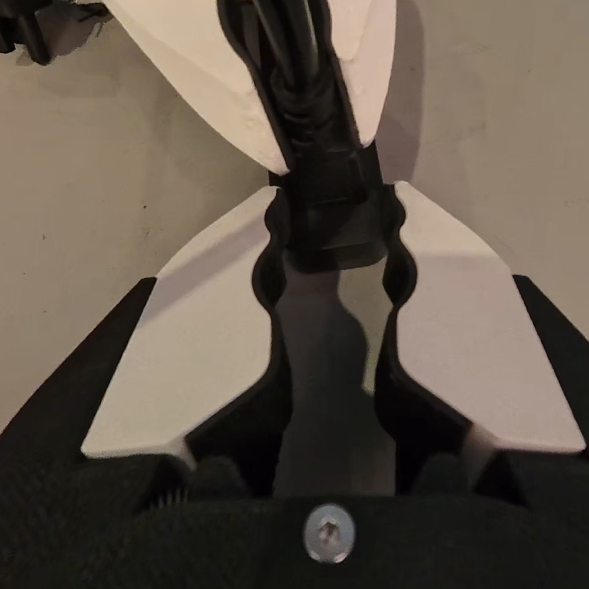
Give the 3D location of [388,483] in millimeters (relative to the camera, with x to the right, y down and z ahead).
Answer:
(30, 55, 141)

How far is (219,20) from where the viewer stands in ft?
0.30

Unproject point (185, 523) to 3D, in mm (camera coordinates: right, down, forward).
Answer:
(-12, 25, 58)

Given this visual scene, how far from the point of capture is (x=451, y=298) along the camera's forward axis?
0.09 metres

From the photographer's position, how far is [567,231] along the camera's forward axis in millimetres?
148

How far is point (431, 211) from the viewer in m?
0.11

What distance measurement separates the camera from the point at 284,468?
0.485 ft

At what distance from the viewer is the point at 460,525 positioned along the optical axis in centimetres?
5.4

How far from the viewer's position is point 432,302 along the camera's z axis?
88mm

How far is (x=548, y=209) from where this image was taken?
0.15m

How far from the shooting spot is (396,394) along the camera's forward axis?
2.91 inches

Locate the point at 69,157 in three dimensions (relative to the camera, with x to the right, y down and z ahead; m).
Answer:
(-0.095, -0.062, 0.195)
